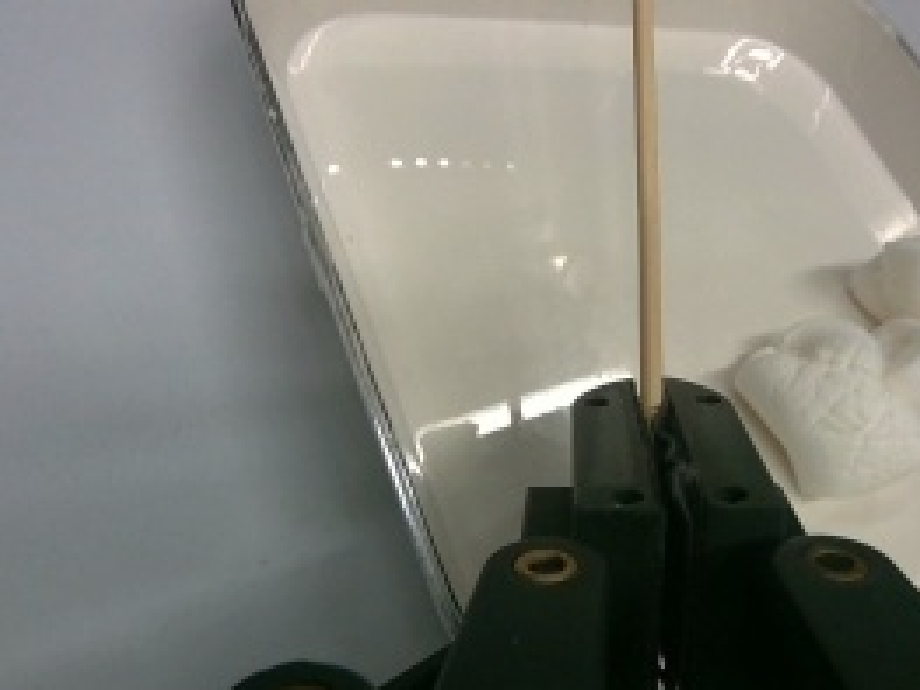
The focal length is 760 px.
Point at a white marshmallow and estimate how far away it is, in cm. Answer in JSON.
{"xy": [848, 429], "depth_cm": 12.0}
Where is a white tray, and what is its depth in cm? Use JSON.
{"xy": [446, 103], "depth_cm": 14.3}
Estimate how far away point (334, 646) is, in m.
0.09
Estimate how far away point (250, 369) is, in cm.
10.7
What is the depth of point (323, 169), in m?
0.13
